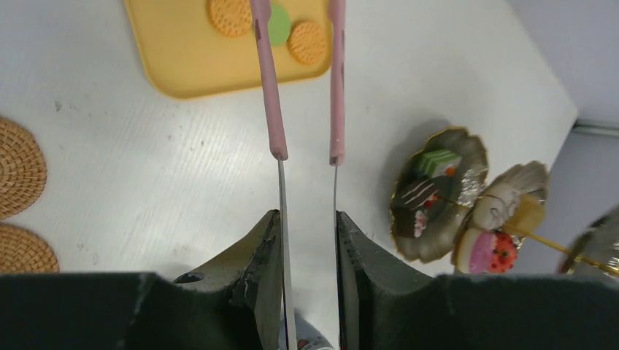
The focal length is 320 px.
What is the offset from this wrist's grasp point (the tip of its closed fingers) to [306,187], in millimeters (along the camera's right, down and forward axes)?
(-10, -5, 297)

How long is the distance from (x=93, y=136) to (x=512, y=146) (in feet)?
2.460

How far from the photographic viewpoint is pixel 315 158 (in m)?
0.442

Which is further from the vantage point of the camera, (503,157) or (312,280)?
(503,157)

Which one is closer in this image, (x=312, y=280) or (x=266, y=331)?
(x=266, y=331)

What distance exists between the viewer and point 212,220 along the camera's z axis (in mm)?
390

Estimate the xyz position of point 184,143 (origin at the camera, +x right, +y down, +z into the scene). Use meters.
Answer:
(-0.144, -0.038, 0.351)

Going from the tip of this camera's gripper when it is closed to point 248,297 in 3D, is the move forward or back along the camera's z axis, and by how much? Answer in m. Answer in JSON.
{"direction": "back", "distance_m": 0.087}

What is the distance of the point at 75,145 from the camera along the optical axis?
0.990ft

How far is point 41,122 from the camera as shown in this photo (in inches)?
11.21

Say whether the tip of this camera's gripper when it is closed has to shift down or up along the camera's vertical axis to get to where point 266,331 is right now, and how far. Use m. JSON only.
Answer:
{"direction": "down", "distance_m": 0.024}

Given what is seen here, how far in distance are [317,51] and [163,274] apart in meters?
0.328

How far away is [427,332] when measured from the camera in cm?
3.6

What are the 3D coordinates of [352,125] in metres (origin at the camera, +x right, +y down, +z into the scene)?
(0.056, -0.075, 0.460)

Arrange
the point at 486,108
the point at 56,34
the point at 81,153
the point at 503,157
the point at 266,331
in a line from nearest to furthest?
the point at 266,331
the point at 56,34
the point at 81,153
the point at 486,108
the point at 503,157

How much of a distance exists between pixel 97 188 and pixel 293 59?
0.846ft

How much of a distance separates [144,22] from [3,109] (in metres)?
0.142

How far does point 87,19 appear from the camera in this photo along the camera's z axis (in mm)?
282

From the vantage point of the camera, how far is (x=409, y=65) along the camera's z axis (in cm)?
48.3

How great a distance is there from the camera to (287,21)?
1.192 feet

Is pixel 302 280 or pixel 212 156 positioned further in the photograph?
pixel 302 280

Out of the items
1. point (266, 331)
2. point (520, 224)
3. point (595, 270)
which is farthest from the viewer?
point (520, 224)

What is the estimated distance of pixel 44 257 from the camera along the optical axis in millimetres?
309

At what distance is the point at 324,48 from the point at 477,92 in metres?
0.344

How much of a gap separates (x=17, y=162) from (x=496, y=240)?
0.556m

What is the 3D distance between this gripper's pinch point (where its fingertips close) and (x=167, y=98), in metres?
0.258

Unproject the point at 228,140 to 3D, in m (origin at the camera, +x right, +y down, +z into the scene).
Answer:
(-0.101, -0.044, 0.375)
